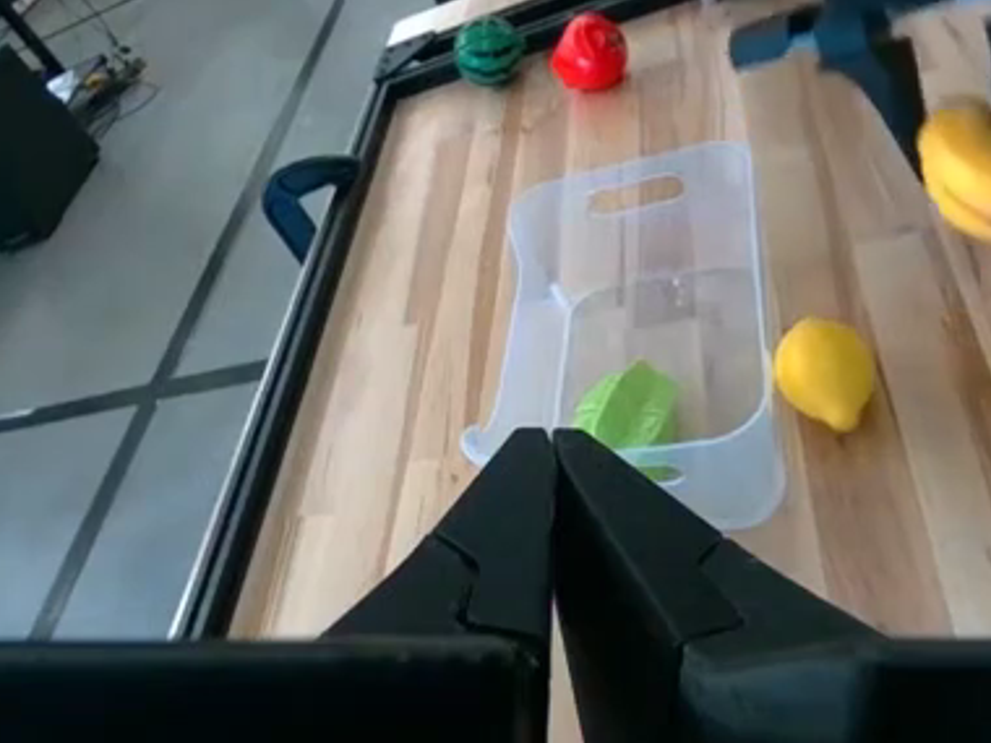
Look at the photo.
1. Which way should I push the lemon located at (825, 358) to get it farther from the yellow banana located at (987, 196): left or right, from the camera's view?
left
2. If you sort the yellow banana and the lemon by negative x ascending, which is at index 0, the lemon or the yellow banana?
the yellow banana
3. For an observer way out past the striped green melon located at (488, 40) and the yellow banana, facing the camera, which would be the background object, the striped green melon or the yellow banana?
the yellow banana
